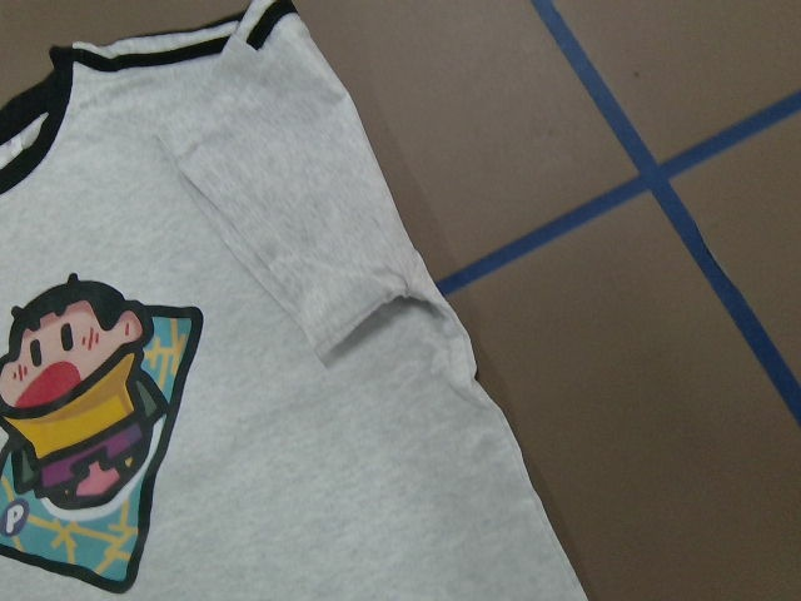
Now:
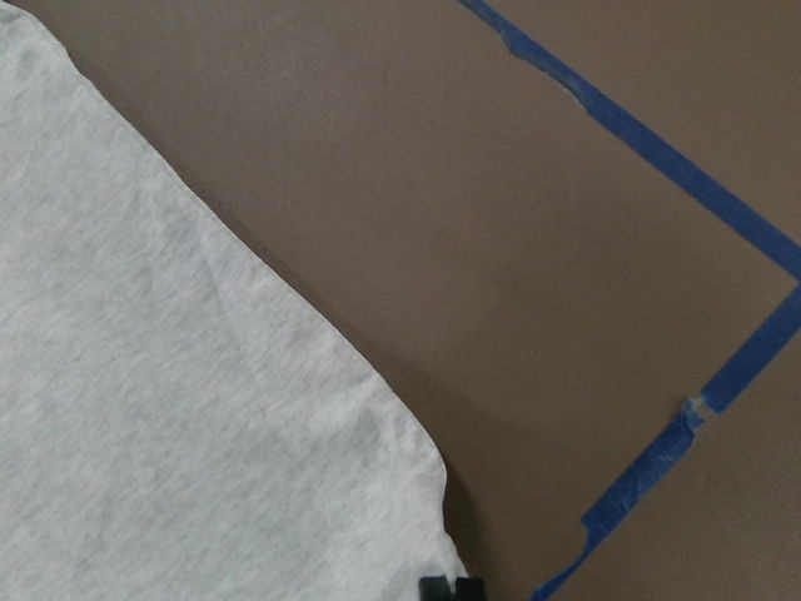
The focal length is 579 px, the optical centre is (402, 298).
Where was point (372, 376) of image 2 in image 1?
out of view
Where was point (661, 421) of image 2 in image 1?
out of view
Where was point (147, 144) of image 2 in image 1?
[574, 580]
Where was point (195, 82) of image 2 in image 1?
[631, 540]
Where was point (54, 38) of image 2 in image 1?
[512, 435]
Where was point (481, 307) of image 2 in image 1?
out of view
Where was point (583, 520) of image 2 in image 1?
out of view
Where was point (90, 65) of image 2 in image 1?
[538, 475]
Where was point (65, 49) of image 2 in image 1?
[518, 448]
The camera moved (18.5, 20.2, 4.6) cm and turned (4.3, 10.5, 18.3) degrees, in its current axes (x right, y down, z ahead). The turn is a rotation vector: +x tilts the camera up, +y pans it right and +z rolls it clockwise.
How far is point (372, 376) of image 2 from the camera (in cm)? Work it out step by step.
In image 1: out of view, so can't triangulate
Depth by eye ≈ 21.4 cm
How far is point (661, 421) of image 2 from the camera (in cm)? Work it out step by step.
In image 1: out of view, so can't triangulate
Depth by eye ≈ 20.1 cm
